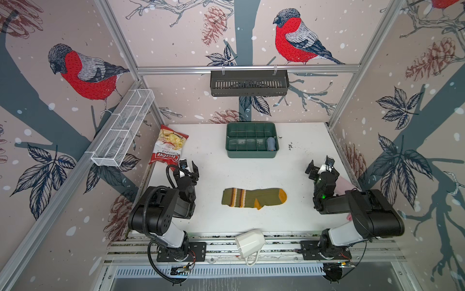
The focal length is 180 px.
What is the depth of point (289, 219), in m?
0.846
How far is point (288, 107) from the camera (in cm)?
117.2
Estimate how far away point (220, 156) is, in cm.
107.1
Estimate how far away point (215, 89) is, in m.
0.939
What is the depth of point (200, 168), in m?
1.011
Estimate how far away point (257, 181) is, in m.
0.957
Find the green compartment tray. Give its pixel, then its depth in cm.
(244, 140), 110.8 cm
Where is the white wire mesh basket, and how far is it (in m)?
(140, 100), 0.934 m
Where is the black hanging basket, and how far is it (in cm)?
(224, 83), 95.3 cm
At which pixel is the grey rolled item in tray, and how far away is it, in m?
(271, 142), 1.044 m
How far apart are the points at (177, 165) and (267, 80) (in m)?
0.648
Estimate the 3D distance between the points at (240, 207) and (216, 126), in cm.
59.9
